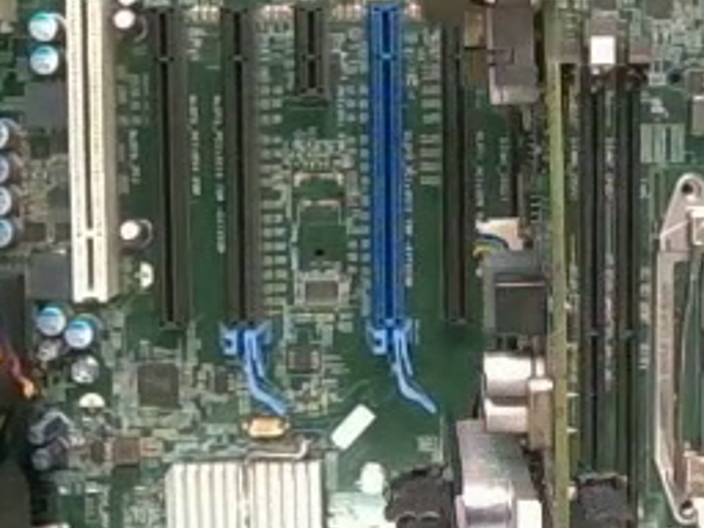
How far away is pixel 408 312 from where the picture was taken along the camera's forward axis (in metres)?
0.312

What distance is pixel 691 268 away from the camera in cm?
30.6

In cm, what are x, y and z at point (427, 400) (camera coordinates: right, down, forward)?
(2.2, 3.9, 31.4)

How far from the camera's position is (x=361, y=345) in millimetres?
315

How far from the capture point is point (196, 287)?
314mm

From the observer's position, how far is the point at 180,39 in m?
0.302

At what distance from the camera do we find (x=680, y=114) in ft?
0.990

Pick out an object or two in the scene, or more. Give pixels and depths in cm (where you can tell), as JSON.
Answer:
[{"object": "green board", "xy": [279, 202], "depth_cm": 31.1}, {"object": "gpu", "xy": [512, 339]}]

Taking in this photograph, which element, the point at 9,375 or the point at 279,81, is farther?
the point at 279,81

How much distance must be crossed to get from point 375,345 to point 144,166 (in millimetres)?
82

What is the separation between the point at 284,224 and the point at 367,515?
0.088 m

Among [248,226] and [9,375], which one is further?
[248,226]

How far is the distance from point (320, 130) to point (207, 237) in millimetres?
44

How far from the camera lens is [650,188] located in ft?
1.000

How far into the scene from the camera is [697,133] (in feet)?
0.981

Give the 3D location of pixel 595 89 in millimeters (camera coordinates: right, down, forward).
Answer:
(69, -49, 298)

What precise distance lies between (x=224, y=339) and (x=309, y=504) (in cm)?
5.4
